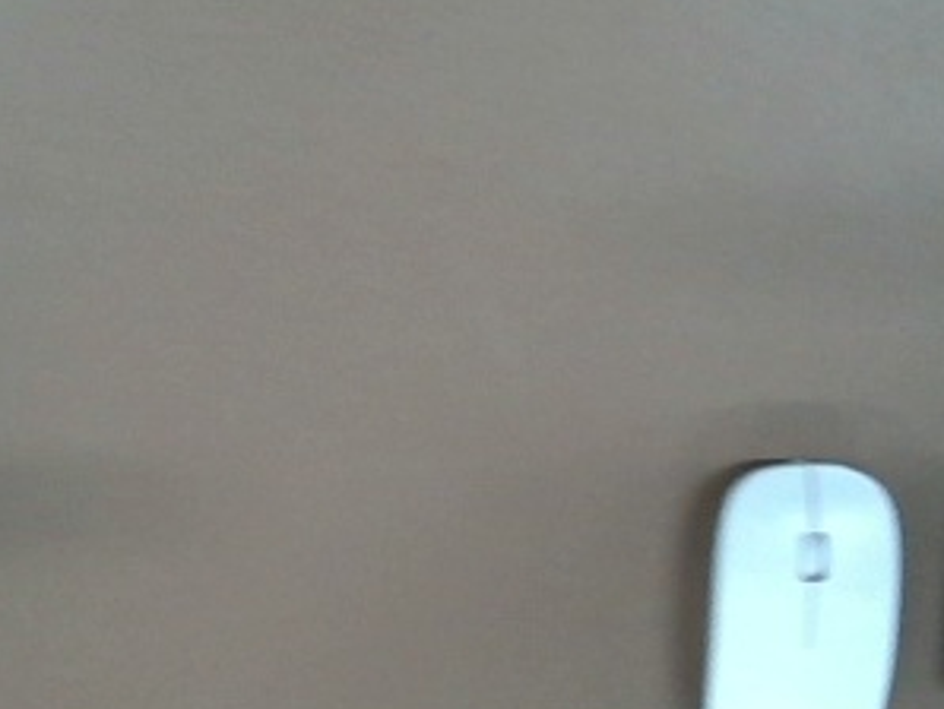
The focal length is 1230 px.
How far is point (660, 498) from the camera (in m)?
0.400
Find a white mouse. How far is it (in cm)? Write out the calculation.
Pixel: (806, 555)
Opposite edges: (712, 615), (898, 630)
Apparent span = √((898 − 712)² + (630 − 615)²) = 187 px
Real span ≈ 5.8 cm
Depth = focal length × real span ÷ apparent span = 1230 × 5.8 ÷ 187 = 38.1 cm
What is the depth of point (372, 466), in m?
0.398
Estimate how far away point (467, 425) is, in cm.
39.4
